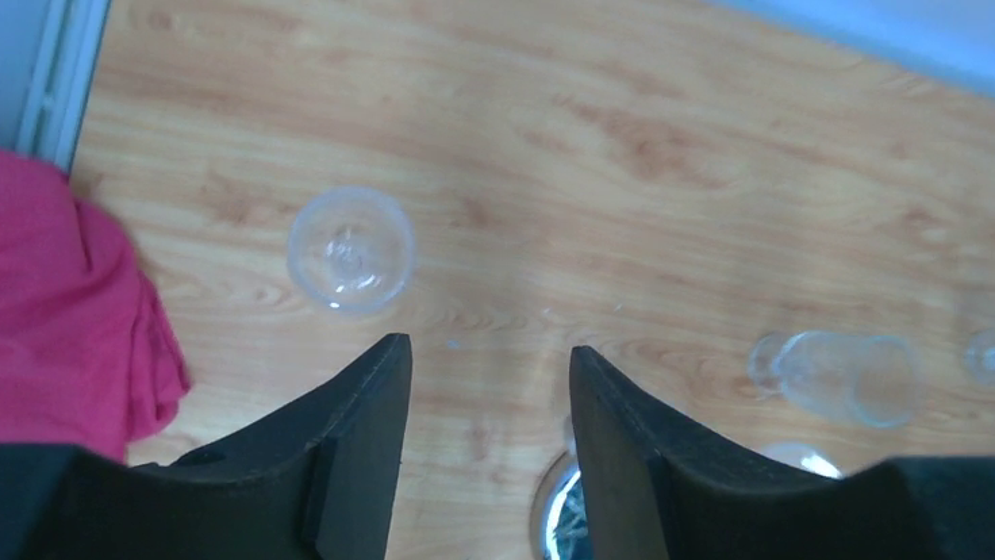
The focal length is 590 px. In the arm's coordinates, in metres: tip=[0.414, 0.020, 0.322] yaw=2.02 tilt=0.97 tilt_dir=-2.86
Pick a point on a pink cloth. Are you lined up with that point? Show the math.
Pink cloth: at (43, 355)
Spot straight below the gripper: (393, 329)
Offset right in the picture ≈ -0.211 m
Offset up in the picture ≈ -0.018 m
Picture right, in the arm's axes = (cos(yaw), sin(yaw)) = (cos(2.02), sin(2.02)) = (-0.434, 0.901)
Picture up, in the arm's axes = (-sin(yaw), cos(yaw)) = (-0.901, -0.434)
Move = offset right × picture right + offset up × picture up = -0.211 × (-0.434, 0.901) + (-0.018) × (-0.901, -0.434) = (0.108, -0.182) m
Goal = tip + move = (0.414, 0.020) + (0.108, -0.182) = (0.522, -0.162) m
Length of the move = √(0.108² + (-0.182)²) = 0.212 m
Lined up (within 0.02 m)? 0.212 ≥ 0.02, so no
